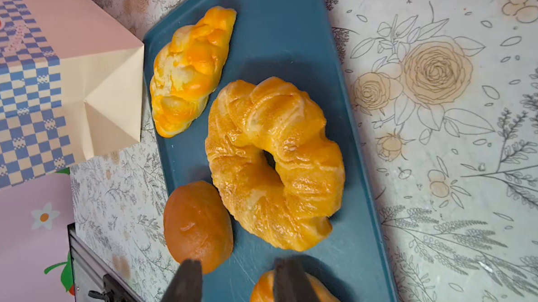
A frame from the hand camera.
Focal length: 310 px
1. Is 11 centimeters more than the distance from the fingertips to the bun?
nope
